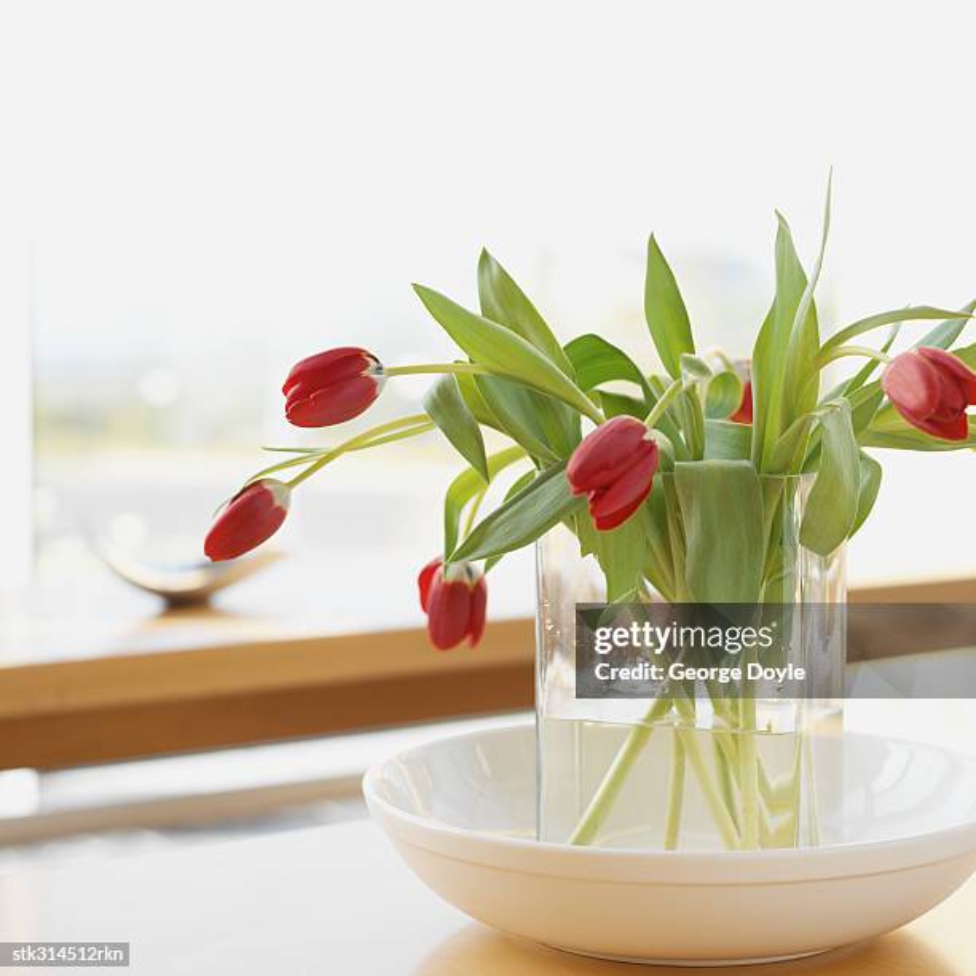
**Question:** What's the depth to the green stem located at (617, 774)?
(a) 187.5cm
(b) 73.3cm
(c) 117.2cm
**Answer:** c

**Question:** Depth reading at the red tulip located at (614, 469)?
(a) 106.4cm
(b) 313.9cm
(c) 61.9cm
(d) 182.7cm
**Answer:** a

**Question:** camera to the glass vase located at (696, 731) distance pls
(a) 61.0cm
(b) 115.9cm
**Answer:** b

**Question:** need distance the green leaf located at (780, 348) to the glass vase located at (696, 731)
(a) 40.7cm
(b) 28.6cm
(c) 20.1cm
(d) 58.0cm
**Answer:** c

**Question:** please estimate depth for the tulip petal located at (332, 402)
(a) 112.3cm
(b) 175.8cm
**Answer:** a

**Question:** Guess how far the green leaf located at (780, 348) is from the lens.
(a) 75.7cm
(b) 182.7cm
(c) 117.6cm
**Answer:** c

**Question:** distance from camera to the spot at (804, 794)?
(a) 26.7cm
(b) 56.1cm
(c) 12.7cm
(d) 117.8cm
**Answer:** d

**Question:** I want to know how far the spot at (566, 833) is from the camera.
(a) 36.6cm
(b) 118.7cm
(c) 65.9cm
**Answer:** b

